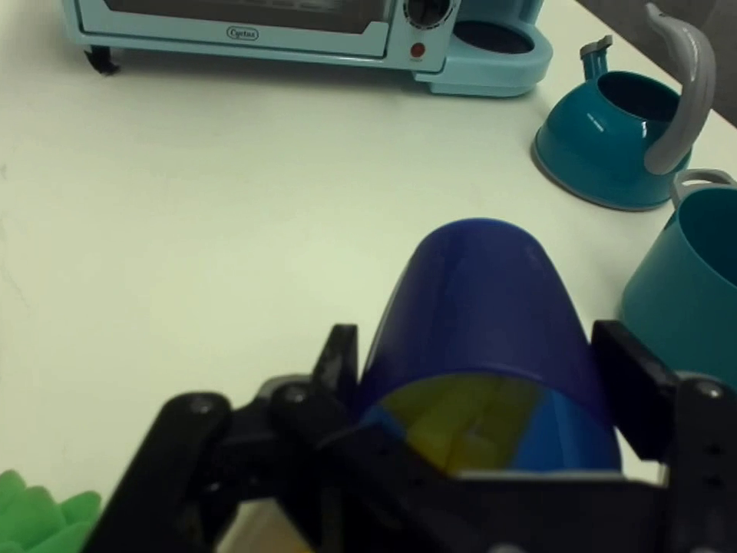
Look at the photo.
**Question:** Quick one: depth of pixel <259, 336>? Reply in plain English.
**Answer:** In this image, the depth of pixel <259, 336> is roughly 11.8in.

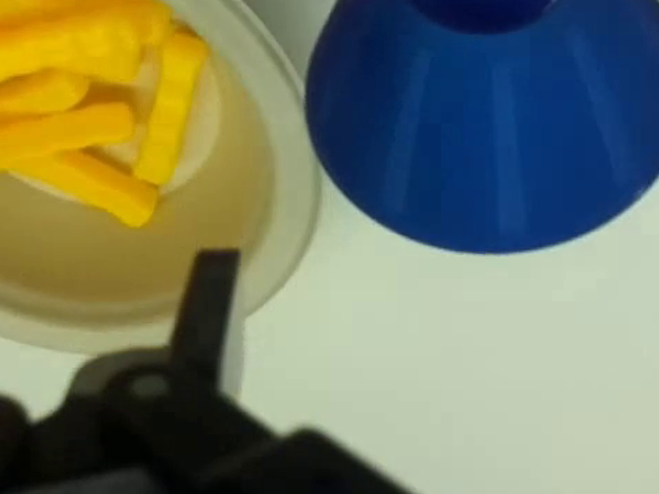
**Question:** Quick one: depth of the beige plate located at <43, 303>? Reply in plain English.
**Answer:** In this image, the depth of the beige plate located at <43, 303> is roughly 12.7in.

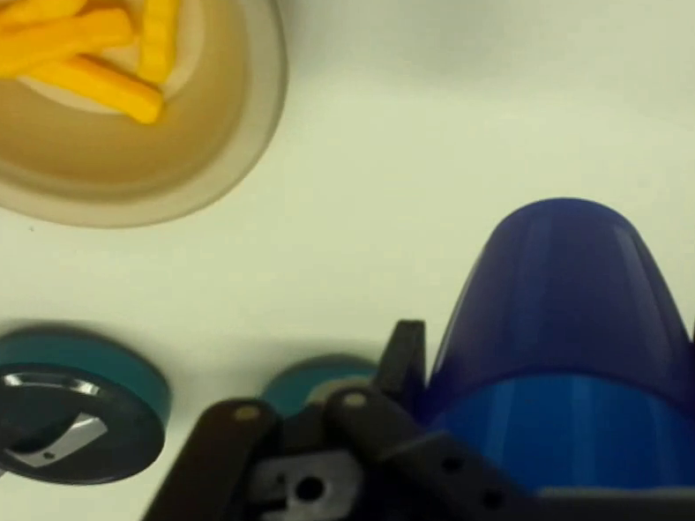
**Question:** Quick one: depth of the blue cup located at <563, 301>? Reply in plain English.
**Answer:** In this image, the depth of the blue cup located at <563, 301> is roughly 5.6in.

